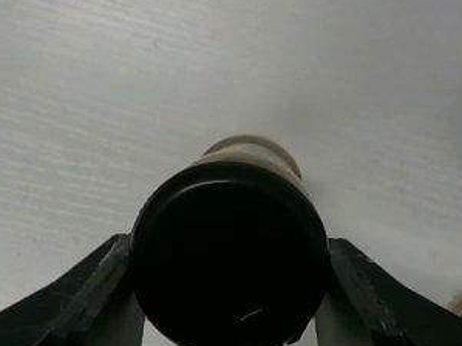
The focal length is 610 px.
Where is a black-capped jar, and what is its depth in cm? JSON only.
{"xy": [227, 288], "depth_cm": 12.1}
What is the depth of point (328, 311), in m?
0.12
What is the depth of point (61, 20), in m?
0.27
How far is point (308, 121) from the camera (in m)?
0.26
